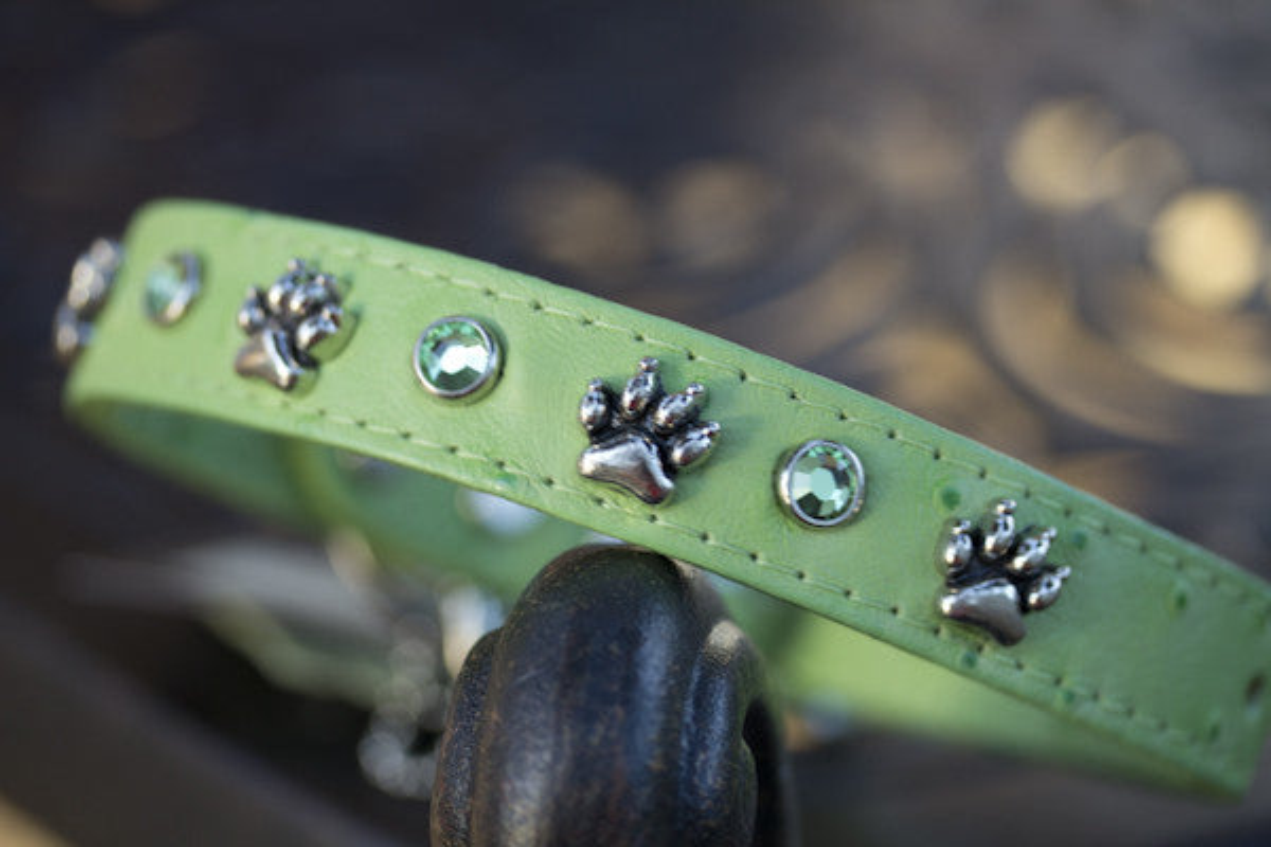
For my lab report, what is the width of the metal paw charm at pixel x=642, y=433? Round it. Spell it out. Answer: One centimetre.
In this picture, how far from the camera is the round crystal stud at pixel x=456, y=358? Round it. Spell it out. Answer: Fifteen centimetres.
